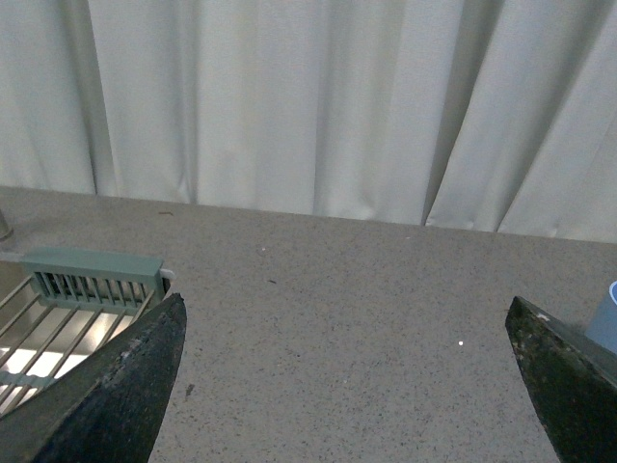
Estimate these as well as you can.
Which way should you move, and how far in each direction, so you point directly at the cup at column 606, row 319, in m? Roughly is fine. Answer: Right 0.29 metres; down 0.19 metres.
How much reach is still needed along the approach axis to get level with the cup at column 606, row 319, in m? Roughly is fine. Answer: 0.21 metres.
